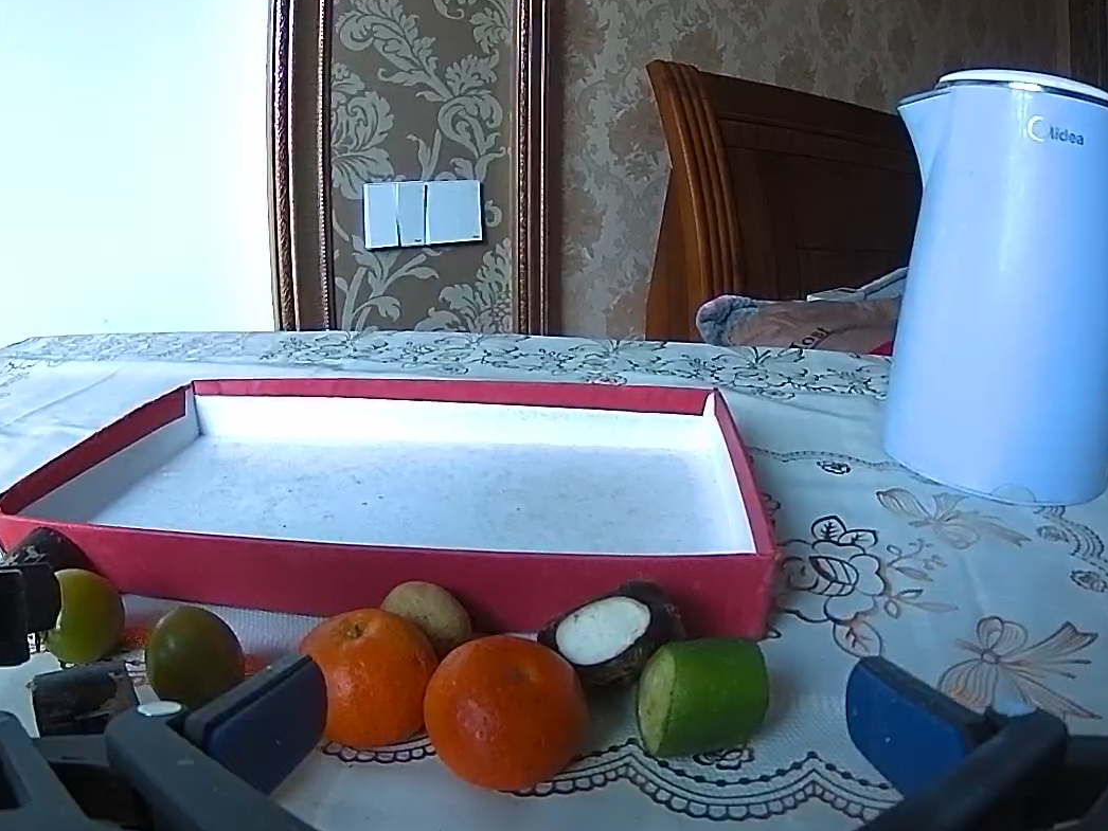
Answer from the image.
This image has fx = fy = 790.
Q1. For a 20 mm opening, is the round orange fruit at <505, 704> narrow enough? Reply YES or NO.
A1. NO.

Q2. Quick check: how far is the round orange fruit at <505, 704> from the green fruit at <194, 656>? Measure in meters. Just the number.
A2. 0.097

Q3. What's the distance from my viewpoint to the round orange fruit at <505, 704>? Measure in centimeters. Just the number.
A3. 19.0

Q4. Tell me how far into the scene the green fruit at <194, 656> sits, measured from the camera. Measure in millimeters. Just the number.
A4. 207

